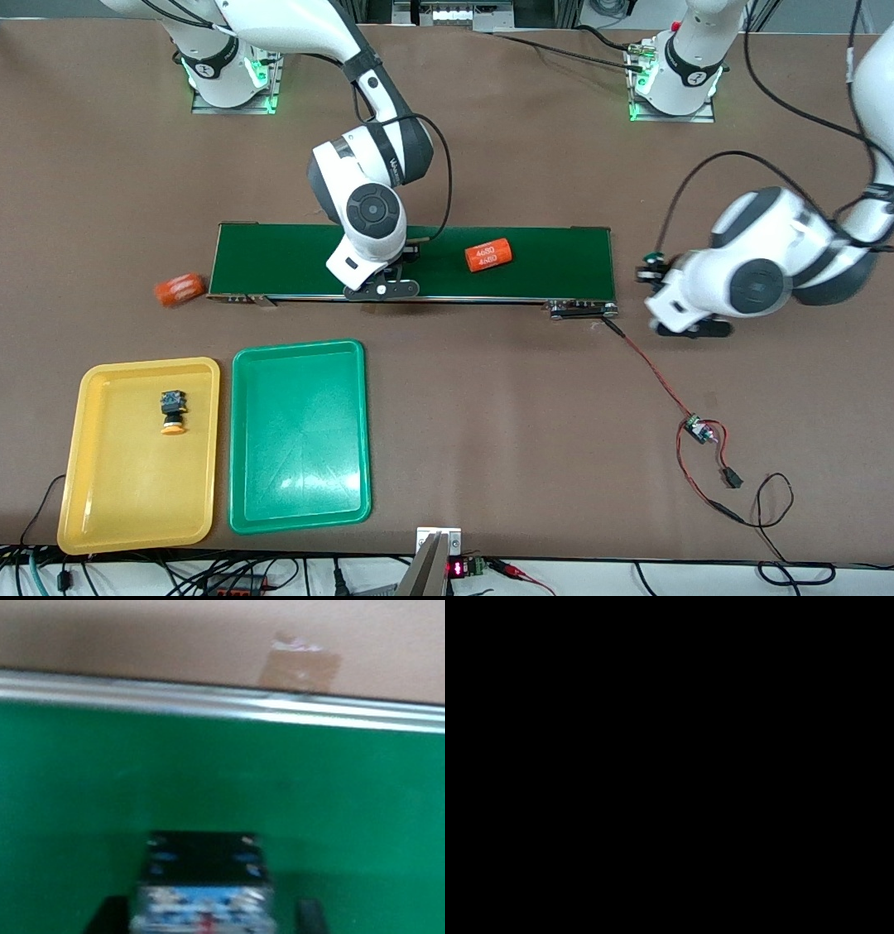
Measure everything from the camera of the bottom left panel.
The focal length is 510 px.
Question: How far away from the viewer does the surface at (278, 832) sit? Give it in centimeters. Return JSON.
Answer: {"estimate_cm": 15.4}

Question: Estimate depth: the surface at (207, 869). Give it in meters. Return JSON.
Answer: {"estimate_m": 0.127}

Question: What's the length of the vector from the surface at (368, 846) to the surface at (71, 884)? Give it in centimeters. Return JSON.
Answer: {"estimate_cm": 9.1}

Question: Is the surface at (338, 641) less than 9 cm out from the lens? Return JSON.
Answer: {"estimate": false}

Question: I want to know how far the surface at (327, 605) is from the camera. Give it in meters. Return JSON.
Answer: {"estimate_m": 0.196}

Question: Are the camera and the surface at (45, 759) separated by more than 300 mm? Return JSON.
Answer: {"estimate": false}

